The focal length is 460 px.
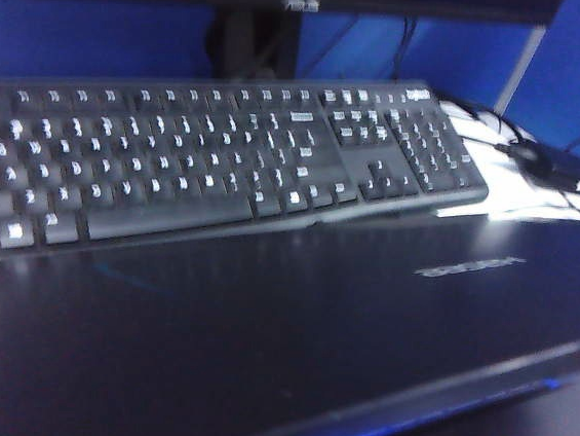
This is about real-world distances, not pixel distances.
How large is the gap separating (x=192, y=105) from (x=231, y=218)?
109 millimetres

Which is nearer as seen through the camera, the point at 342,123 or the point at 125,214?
the point at 125,214

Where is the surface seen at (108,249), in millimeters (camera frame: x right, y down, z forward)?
(-113, 19, 294)

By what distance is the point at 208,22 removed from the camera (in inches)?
18.35

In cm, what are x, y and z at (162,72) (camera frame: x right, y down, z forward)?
(-13.2, -15.1, 48.7)

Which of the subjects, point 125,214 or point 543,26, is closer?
point 125,214

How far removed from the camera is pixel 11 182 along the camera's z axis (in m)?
0.30

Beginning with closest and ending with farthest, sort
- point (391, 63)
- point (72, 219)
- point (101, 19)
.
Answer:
1. point (72, 219)
2. point (101, 19)
3. point (391, 63)

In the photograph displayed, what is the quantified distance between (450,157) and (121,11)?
338 mm

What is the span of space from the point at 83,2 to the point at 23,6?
4.9 centimetres

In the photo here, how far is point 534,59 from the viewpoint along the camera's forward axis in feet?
2.39

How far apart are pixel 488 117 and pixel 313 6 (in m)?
0.37

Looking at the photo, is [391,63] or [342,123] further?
[391,63]

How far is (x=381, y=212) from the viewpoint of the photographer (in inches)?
15.36

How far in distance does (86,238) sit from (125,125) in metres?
0.10

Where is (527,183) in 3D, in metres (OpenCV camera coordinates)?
(0.253, -0.037, 0.496)

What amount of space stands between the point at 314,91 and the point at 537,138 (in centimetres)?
48.3

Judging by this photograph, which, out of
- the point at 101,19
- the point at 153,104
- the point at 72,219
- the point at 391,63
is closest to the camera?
the point at 72,219

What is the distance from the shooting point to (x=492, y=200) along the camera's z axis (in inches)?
18.20

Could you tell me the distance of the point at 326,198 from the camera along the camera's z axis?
1.220 ft

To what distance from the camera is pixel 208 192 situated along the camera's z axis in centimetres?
34.0

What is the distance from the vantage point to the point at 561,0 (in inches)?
18.27

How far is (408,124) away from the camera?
45.4 cm
